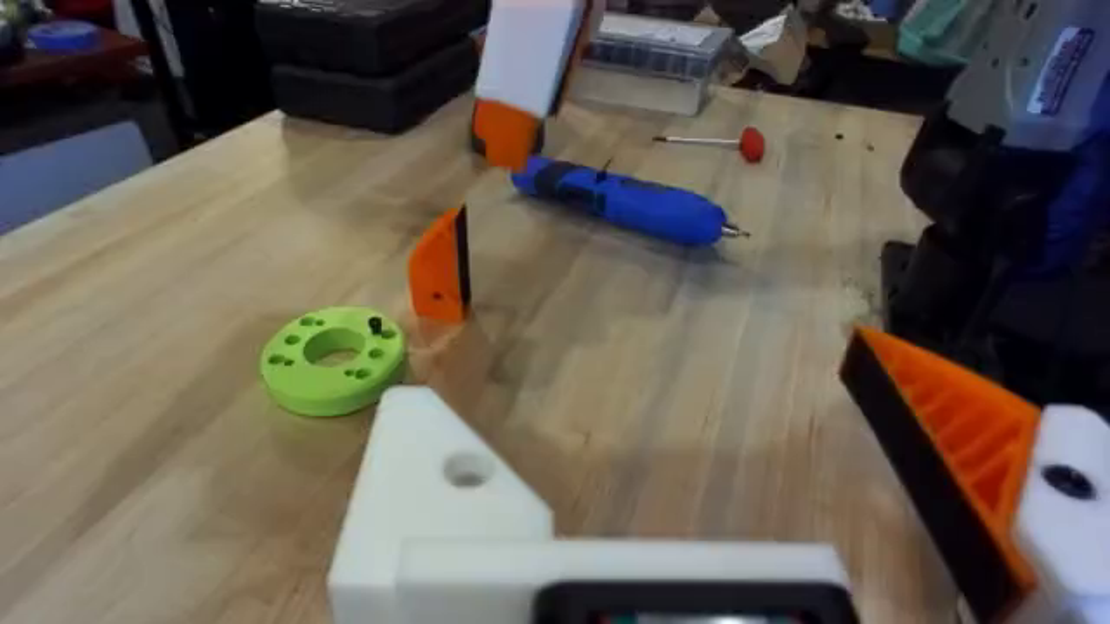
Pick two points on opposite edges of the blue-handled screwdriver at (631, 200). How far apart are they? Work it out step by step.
True span ≈ 4.2 cm
Edges: (624, 226), (637, 179)
Span in pixels = √((637 − 624)² + (226 − 179)²) = 49 px
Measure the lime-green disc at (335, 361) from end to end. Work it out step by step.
True span ≈ 8.7 cm
Edges: (261, 361), (403, 361)
Span in pixels = 403 − 261 = 142 px
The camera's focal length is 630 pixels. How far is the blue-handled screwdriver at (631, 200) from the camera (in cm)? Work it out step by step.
Distance from the camera = focal length × true span / span in pixels = 630 × 4.2 / 49 = 54.0 cm
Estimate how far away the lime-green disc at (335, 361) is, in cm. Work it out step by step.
Distance from the camera = focal length × true span / span in pixels = 630 × 8.7 / 142 = 38.6 cm
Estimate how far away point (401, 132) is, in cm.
73.0
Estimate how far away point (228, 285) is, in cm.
48.5
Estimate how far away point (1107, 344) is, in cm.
42.1
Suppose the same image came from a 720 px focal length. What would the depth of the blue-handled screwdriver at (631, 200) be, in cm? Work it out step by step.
Distance from the camera = focal length × true span / span in pixels = 720 × 4.2 / 49 = 61.7 cm
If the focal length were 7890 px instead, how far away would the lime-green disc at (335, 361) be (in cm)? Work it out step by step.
Distance from the camera = focal length × true span / span in pixels = 7890 × 8.7 / 142 = 483.4 cm
